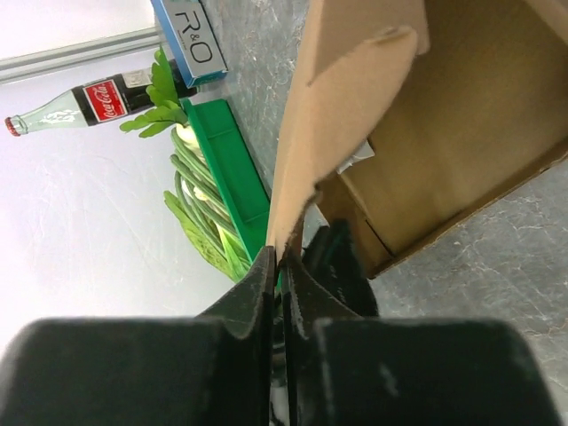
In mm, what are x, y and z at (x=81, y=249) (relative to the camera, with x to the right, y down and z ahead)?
(-390, 70, 667)

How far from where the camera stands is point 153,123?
17.12 inches

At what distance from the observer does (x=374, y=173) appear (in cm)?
25.7

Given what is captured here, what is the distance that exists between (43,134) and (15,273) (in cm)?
26.8

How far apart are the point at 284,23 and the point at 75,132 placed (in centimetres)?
57.8

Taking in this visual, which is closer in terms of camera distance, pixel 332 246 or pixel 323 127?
pixel 323 127

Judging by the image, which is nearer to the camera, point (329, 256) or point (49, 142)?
point (329, 256)

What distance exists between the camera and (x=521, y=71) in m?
0.141

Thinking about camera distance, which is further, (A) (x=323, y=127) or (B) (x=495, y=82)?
(B) (x=495, y=82)

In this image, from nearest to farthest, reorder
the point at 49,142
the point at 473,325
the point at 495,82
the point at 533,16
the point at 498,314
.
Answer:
1. the point at 473,325
2. the point at 533,16
3. the point at 495,82
4. the point at 498,314
5. the point at 49,142

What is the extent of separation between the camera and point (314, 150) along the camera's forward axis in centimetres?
11.0

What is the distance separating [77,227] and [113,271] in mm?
108

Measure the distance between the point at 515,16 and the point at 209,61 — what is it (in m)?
0.356

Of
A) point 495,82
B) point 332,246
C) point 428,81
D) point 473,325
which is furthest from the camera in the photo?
point 332,246

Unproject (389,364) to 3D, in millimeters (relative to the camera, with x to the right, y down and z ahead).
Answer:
(10, 14, 32)

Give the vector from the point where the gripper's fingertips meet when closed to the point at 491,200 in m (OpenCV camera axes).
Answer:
(0.109, -0.025, 0.027)

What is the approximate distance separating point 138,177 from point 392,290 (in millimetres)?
588

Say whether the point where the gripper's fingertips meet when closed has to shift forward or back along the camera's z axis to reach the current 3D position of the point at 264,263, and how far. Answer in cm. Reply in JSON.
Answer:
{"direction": "back", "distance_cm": 2.6}

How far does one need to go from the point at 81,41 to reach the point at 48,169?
0.851ft

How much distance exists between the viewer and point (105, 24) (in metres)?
0.655

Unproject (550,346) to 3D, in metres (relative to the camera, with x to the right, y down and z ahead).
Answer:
(0.141, 0.070, 0.181)

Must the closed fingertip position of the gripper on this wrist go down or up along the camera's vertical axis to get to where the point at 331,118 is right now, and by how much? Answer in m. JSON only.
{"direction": "up", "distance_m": 0.047}

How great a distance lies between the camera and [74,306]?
653 mm

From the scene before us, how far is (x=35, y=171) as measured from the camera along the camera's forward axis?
0.657 m

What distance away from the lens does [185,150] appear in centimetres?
47.2

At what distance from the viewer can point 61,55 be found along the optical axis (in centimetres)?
67.0

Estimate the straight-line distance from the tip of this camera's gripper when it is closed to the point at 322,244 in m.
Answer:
0.122
